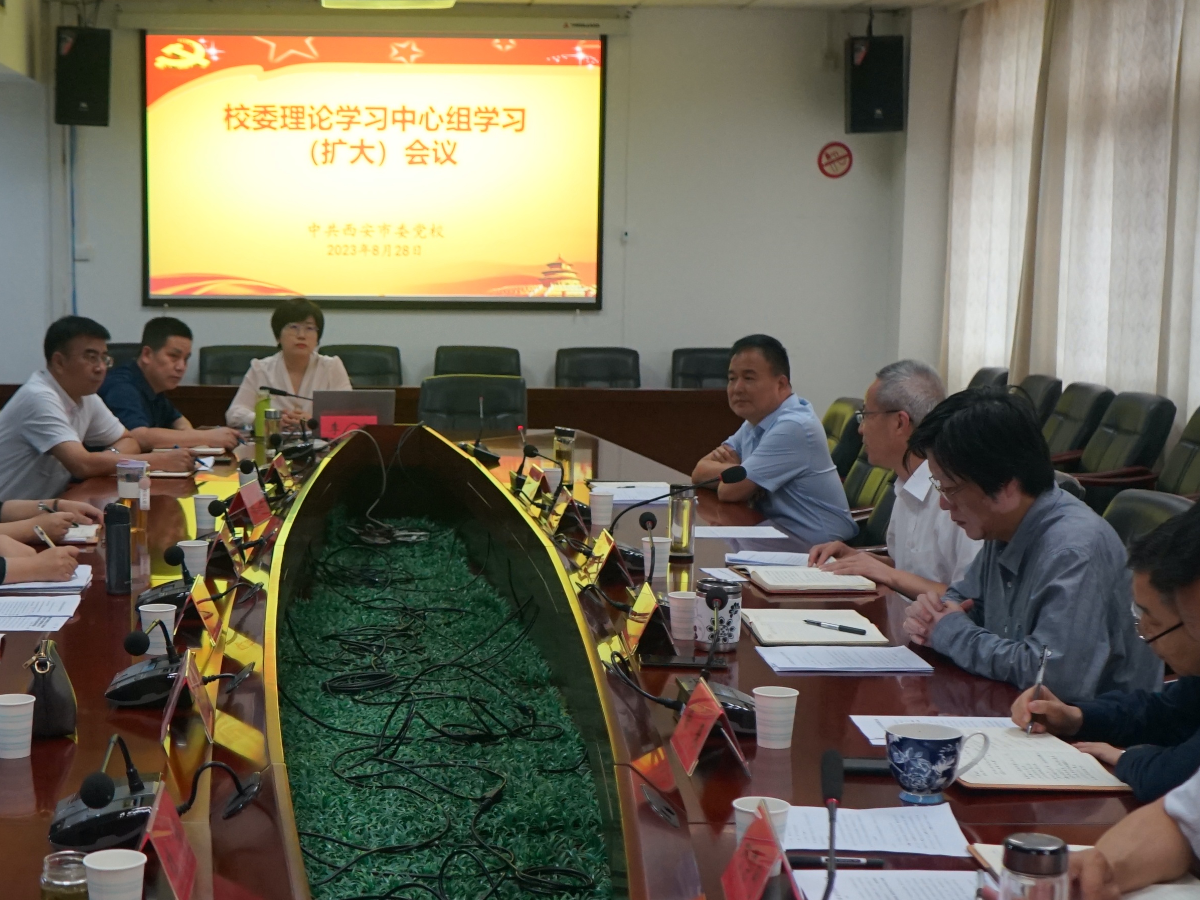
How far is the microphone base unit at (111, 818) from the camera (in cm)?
165.9
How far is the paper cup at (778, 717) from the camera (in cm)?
198.3
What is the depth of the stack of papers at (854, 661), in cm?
245.9
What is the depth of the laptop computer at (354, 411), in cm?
573.4
